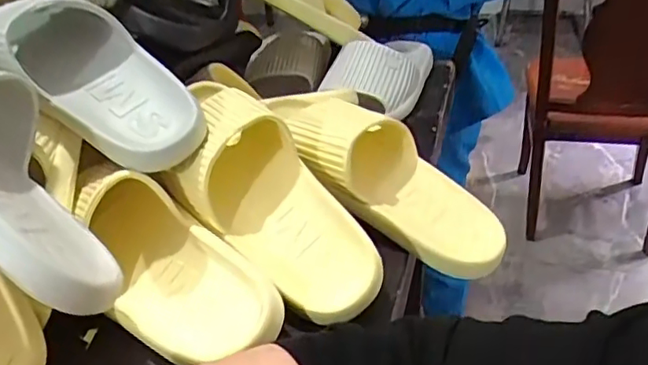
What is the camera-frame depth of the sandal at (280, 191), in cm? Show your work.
Edges: (189, 86), (382, 265)
Physical size parallel to the image plane ≈ 20.9 cm
Apparent size = √((382 − 189)² + (265 − 86)²) = 263 px
Focal length ≈ 590 px
Distance from the camera = focal length × physical size ÷ apparent size = 590 × 20.9 ÷ 263 = 46.9 cm
